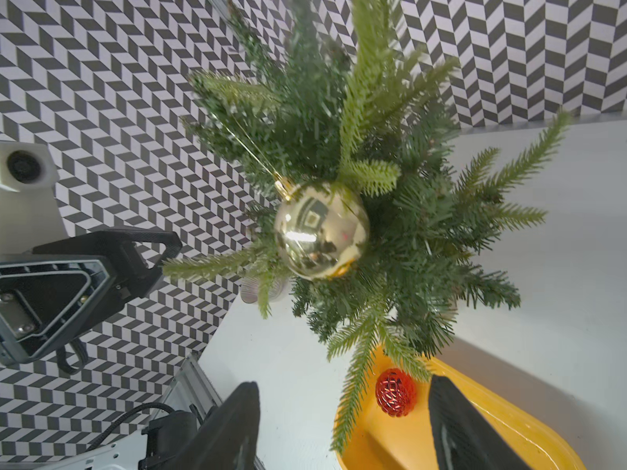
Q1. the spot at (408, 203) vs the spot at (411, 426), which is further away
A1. The spot at (411, 426) lies farther out.

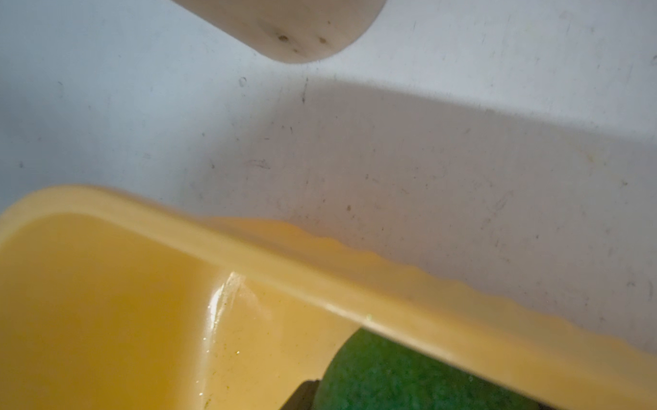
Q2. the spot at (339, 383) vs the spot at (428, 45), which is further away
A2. The spot at (428, 45) lies farther out.

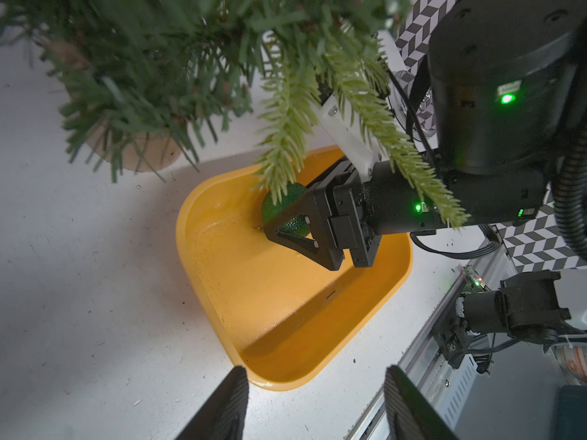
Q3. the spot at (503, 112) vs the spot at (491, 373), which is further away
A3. The spot at (491, 373) lies farther out.

